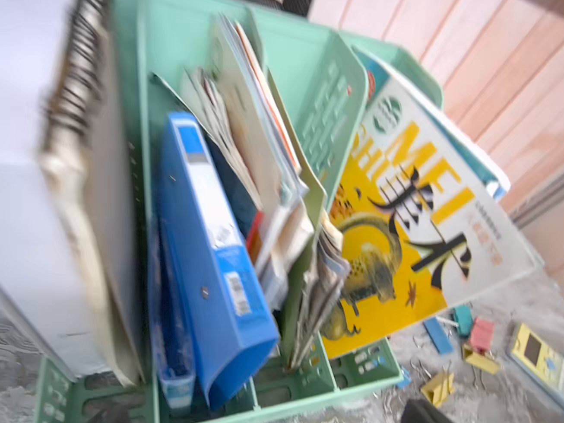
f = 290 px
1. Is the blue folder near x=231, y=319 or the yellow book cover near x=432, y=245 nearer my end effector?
the blue folder
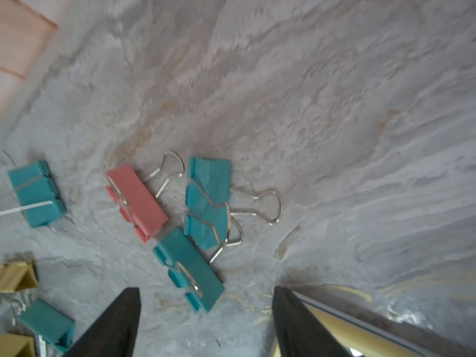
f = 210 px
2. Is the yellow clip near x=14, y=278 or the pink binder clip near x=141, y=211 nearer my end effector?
the pink binder clip
